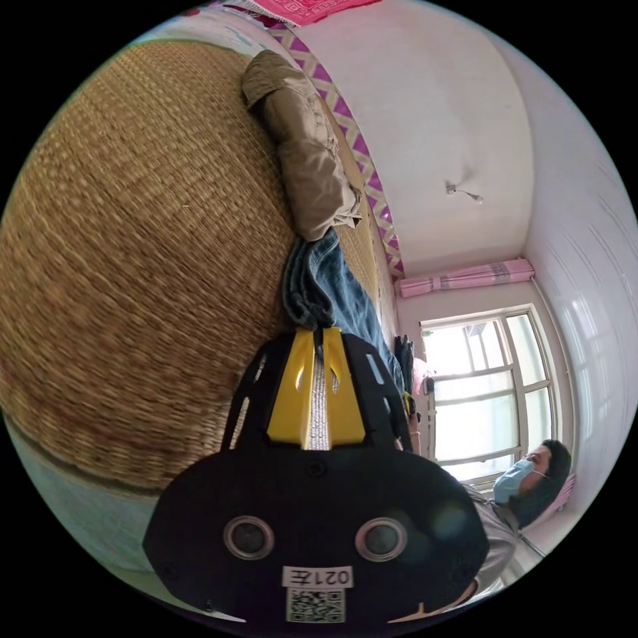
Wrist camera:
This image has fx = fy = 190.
further back: the spot at (x=454, y=191) or the spot at (x=318, y=157): The spot at (x=454, y=191)
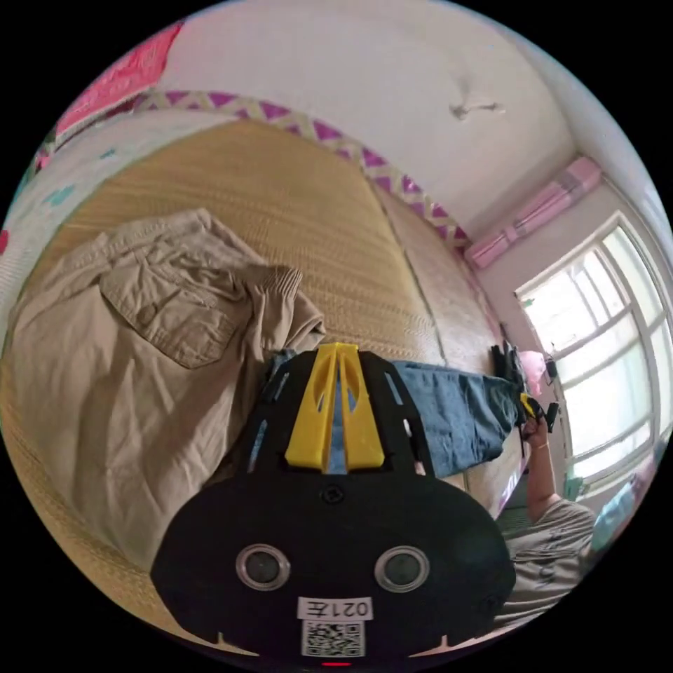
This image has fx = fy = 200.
further back: the spot at (x=363, y=320) or the spot at (x=279, y=311): The spot at (x=363, y=320)
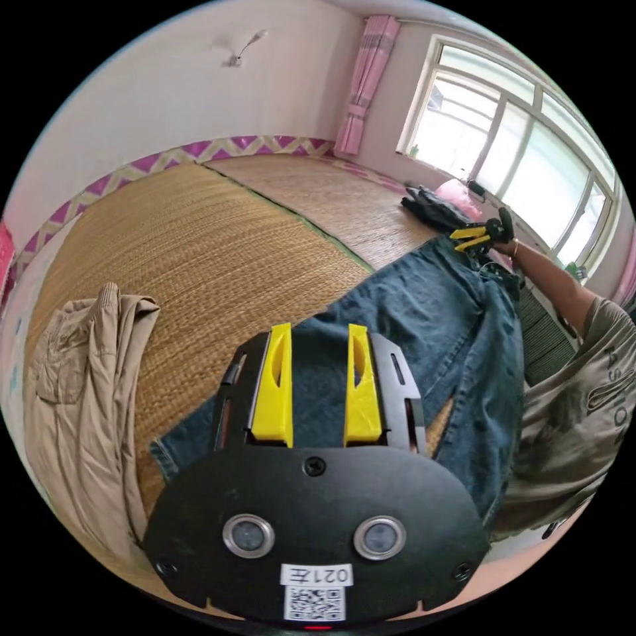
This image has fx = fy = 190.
further back: the spot at (x=472, y=316) or the spot at (x=456, y=341): The spot at (x=472, y=316)
